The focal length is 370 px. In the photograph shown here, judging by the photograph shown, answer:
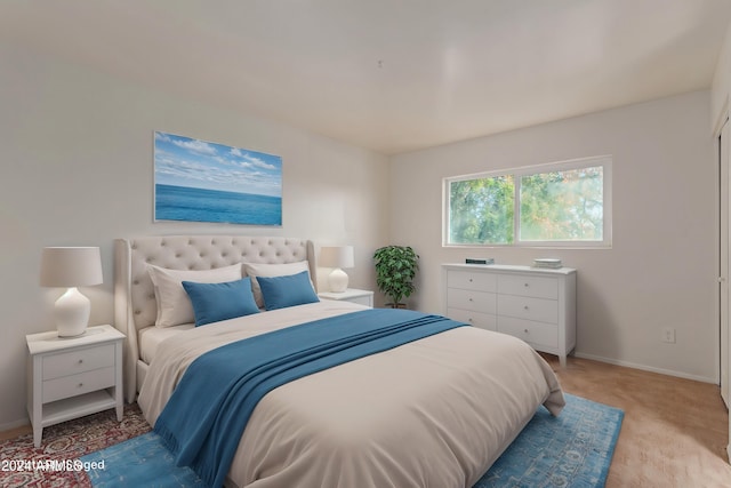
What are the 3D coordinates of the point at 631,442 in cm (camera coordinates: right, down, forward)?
(152, 114, 210)

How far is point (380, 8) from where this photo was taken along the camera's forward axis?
1948 millimetres

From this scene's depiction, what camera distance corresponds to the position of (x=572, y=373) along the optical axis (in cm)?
320

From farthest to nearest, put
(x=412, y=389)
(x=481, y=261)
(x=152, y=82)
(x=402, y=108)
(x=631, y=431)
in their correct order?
(x=481, y=261), (x=402, y=108), (x=152, y=82), (x=631, y=431), (x=412, y=389)

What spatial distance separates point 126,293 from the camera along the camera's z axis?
261cm

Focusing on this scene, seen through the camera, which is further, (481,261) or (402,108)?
(481,261)

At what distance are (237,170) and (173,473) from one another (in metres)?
2.45

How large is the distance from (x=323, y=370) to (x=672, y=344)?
3.20 meters

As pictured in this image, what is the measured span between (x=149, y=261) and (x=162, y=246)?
153 mm

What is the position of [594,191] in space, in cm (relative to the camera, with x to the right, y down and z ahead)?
(225, -52, 360)

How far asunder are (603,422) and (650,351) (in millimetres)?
1404

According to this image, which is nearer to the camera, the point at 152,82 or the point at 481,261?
the point at 152,82

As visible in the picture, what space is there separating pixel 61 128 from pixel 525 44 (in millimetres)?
3104

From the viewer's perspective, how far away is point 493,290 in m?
3.76

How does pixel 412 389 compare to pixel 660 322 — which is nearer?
pixel 412 389

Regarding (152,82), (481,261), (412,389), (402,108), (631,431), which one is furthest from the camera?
(481,261)

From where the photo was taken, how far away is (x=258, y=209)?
11.8ft

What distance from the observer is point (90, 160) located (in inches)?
103

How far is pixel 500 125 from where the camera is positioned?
152 inches

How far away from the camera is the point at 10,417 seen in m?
2.31

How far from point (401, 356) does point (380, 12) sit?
5.97 feet

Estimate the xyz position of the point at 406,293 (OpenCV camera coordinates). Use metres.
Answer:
(0.52, 0.63, 4.70)

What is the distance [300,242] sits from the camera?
12.8 feet
